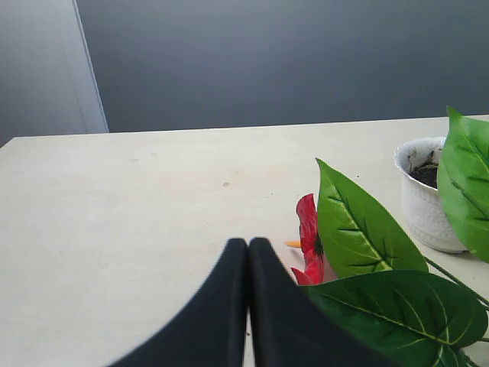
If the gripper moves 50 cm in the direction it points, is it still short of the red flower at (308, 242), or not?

no

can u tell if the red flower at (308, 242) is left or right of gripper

From what I can see, right.

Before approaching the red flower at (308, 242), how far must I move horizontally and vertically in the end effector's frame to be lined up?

The gripper should go 6.0 cm right and 12.1 cm down.

